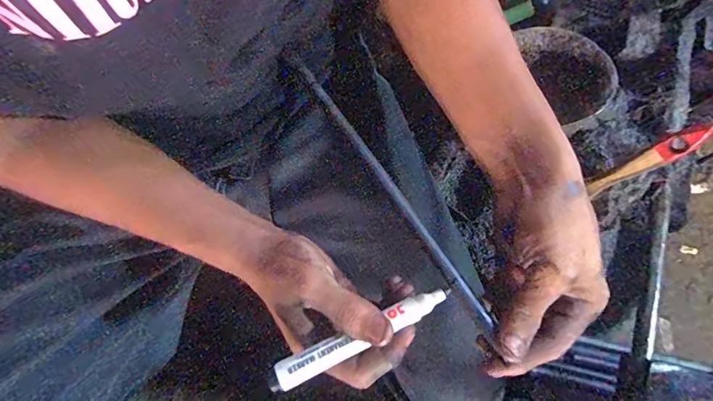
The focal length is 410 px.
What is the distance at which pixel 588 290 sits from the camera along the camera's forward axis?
26.1 cm

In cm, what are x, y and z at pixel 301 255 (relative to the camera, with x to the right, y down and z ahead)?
(-3.7, 3.7, 27.7)

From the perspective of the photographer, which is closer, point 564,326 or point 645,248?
point 564,326

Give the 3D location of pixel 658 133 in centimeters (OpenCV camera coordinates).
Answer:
(28.1, -6.2, 38.3)

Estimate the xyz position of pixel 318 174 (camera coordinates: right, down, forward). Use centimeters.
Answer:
(-3.8, -2.6, 40.8)

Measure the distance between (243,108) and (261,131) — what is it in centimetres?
2.7

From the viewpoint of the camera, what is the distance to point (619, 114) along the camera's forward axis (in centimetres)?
39.8

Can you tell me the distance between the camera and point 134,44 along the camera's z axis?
1.024 ft

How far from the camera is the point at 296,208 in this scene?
1.340 feet

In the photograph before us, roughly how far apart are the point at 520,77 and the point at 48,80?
1.081 ft

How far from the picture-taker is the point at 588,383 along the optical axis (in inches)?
15.72

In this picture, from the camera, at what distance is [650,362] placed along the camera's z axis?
1.086ft

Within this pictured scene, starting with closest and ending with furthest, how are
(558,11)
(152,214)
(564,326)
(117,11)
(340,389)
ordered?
(117,11)
(564,326)
(152,214)
(558,11)
(340,389)

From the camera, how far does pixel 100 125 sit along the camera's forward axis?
32.4 centimetres

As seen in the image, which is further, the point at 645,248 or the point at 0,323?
the point at 0,323

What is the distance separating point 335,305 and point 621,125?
13.04 inches

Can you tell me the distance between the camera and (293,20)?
34.8cm

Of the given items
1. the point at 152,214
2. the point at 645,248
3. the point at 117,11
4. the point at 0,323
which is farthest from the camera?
the point at 0,323

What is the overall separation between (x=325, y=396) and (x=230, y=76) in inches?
37.80

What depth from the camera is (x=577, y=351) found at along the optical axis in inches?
16.76

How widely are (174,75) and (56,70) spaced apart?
0.271ft

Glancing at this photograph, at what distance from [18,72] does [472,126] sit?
0.311 meters

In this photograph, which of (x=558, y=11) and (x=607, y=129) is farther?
(x=558, y=11)
